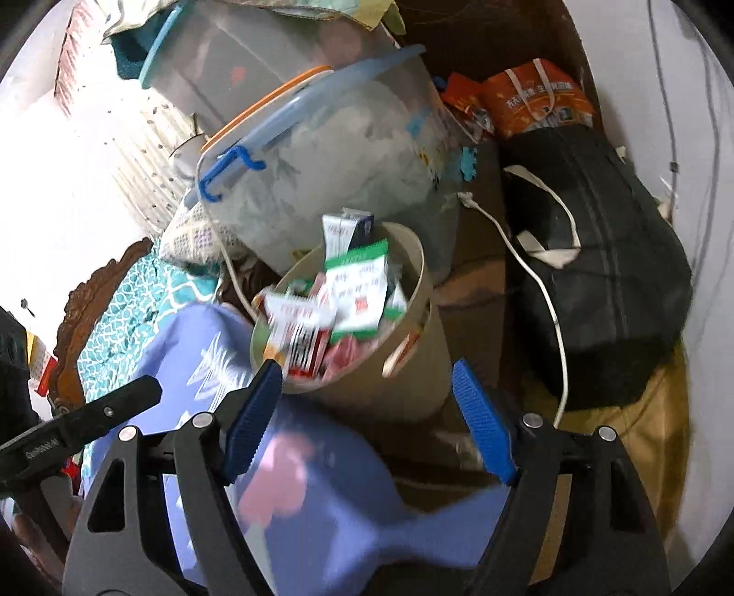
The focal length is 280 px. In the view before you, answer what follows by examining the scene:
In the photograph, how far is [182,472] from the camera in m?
0.047

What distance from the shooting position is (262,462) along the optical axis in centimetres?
15.6

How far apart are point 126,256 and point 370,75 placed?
8.322 feet

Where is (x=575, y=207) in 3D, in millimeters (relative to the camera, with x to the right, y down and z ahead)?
(378, -156, 391)

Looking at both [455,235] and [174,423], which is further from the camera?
[455,235]

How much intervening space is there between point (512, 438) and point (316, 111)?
358mm

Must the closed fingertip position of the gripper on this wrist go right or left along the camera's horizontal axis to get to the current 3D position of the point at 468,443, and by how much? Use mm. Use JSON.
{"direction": "right", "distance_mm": 131}

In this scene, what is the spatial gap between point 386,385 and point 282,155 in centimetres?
32.1

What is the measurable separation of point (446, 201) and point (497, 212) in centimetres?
12.7

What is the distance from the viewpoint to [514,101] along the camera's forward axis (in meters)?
0.664

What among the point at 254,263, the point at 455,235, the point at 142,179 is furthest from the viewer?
the point at 142,179

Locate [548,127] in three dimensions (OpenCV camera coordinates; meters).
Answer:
(0.503, -0.462, 0.561)

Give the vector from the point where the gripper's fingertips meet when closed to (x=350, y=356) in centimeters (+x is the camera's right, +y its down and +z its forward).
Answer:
(-1.6, 1.9, 11.6)

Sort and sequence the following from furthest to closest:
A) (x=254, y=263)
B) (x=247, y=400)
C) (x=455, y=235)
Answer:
(x=254, y=263), (x=455, y=235), (x=247, y=400)

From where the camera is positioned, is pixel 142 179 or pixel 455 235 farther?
pixel 142 179

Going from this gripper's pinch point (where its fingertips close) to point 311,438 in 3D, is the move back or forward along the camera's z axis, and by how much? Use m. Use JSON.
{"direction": "forward", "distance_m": 0.051}

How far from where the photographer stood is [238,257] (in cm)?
64.3

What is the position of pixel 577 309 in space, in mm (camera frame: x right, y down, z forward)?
(319, 24, 342)

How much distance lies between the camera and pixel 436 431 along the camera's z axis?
0.349m

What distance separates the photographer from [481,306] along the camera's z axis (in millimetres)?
434

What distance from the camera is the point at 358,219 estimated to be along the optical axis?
29.9 cm

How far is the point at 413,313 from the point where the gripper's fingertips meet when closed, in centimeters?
10.2

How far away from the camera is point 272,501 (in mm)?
132

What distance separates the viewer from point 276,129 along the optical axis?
0.301 metres

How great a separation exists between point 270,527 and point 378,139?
404 millimetres

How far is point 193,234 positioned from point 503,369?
2.310 ft
